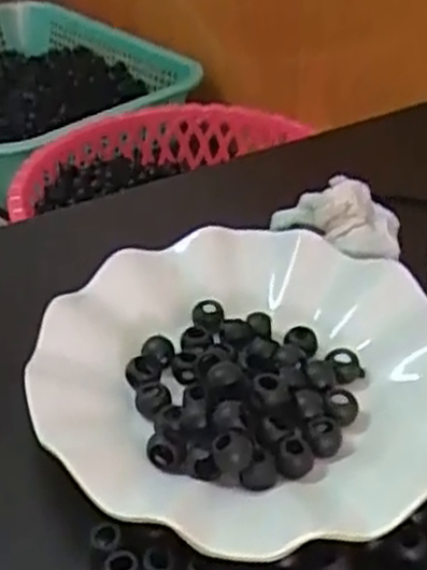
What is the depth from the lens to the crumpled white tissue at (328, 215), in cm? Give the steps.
Edges: (273, 213), (400, 255)
Real size parallel to the image plane: about 6.9 cm
Size in pixels = sqrt((400 - 273)^2 + (255 - 213)^2) = 134 px
Focal length: about 830 px
Distance from the camera = focal length * real size / size in pixels = 830 * 6.9 / 134 = 42.7 cm
